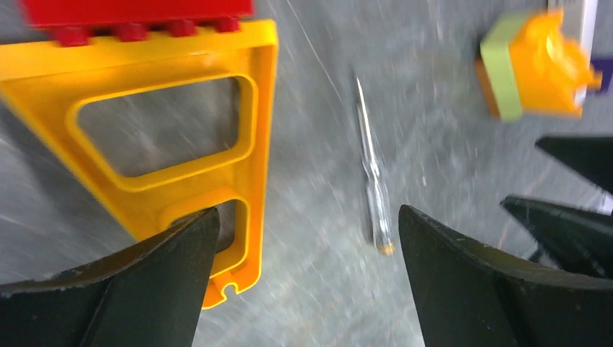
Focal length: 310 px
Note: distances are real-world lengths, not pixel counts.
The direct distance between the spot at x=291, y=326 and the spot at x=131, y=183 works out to 14.5 cm.
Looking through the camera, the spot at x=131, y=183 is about 12.6 cm away.
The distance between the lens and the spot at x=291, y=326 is 21.2 cm.
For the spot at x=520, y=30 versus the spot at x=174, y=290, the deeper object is the spot at x=520, y=30.
